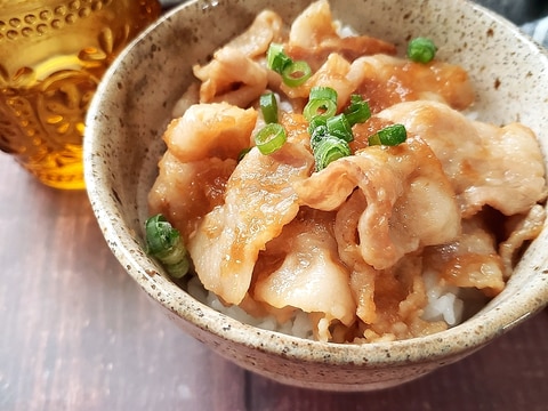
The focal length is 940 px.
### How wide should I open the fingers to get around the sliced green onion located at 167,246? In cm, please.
roughly 0.9 centimeters

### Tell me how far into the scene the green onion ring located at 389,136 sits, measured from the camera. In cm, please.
About 22.8 centimeters from the camera.

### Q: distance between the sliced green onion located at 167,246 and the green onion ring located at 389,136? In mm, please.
61 millimeters or so.

